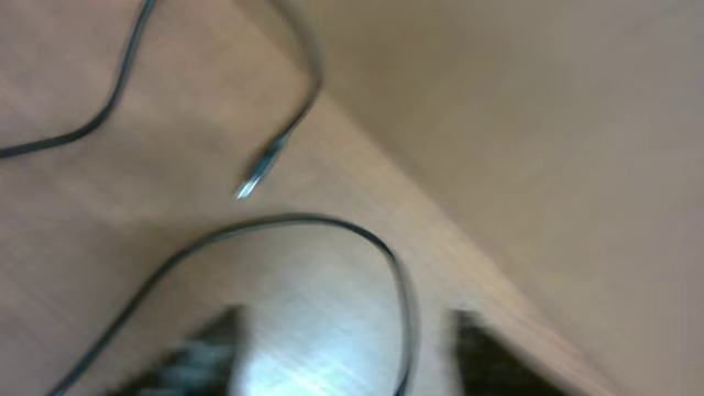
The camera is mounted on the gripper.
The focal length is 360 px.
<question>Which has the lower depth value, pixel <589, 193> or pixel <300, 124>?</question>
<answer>pixel <589, 193></answer>
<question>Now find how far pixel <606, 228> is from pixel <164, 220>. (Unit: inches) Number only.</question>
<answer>11.1</answer>
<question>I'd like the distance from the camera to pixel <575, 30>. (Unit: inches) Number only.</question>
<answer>6.6</answer>
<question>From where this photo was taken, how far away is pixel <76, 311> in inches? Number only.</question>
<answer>7.8</answer>
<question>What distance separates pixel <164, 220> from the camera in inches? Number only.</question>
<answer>8.9</answer>
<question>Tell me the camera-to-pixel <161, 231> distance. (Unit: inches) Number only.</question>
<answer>8.9</answer>
